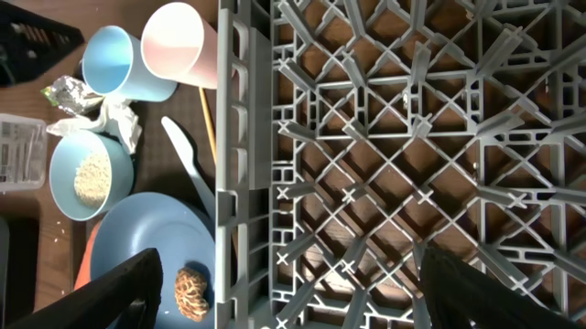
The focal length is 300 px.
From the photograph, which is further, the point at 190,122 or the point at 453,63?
the point at 190,122

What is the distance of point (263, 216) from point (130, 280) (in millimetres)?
236

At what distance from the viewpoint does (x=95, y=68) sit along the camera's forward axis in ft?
1.104

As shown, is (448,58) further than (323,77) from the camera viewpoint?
No

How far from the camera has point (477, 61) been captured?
264 mm

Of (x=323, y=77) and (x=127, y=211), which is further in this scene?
(x=127, y=211)

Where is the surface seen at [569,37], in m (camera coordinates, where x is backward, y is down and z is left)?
(-0.242, -0.103, -0.230)

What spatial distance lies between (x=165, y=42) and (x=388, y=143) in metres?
0.256

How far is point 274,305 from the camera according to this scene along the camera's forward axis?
0.323m

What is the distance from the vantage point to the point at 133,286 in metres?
0.084

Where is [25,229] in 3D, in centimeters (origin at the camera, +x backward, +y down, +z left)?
(-46.9, 10.7, 42.2)

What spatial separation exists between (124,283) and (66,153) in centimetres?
42.5

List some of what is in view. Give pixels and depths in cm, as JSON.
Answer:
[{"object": "rack", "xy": [385, 137], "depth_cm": 29.3}]

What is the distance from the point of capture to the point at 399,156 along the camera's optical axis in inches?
11.48

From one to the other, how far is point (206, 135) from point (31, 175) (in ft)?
1.033

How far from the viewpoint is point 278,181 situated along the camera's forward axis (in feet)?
1.071

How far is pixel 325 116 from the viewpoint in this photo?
304mm

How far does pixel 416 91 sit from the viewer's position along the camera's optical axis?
28.0cm
